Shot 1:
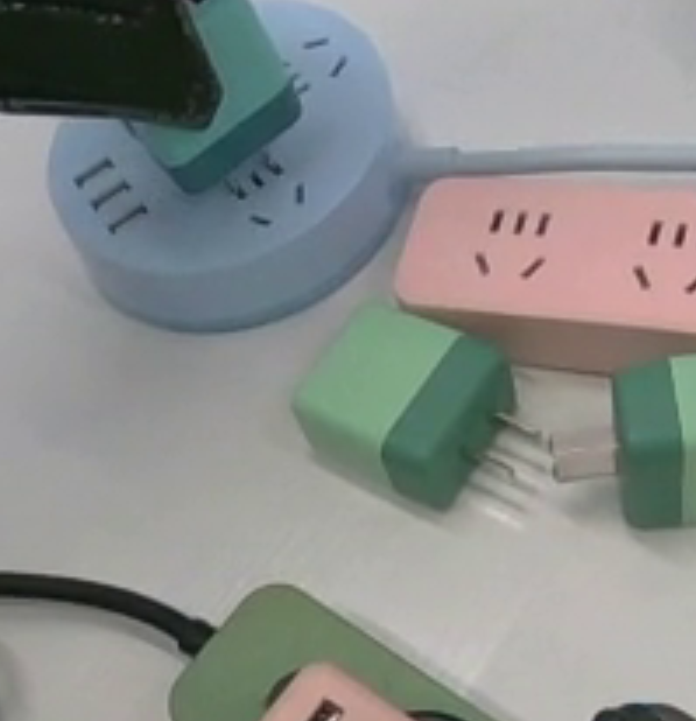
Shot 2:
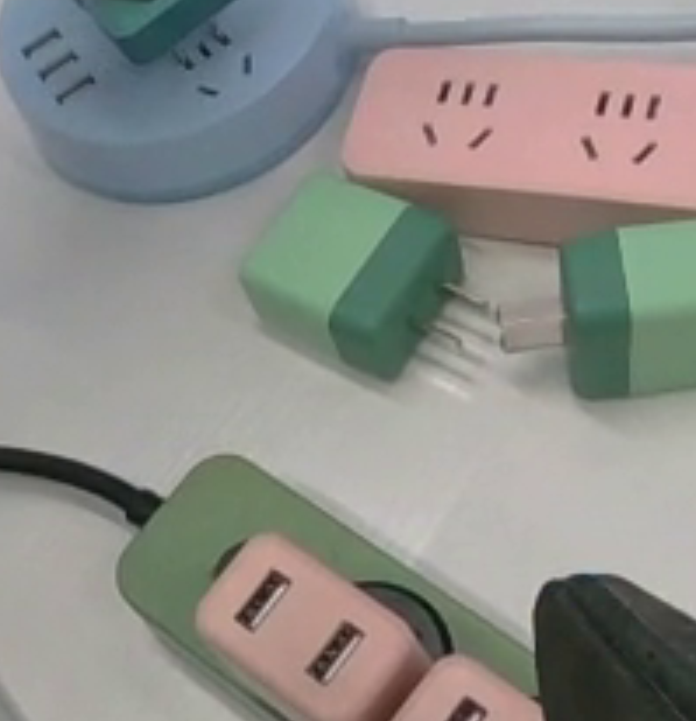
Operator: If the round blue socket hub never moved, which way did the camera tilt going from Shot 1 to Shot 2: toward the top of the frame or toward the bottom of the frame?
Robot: Toward the bottom of the frame.
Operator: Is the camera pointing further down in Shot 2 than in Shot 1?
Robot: Yes.
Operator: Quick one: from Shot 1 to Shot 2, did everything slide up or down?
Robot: Up.
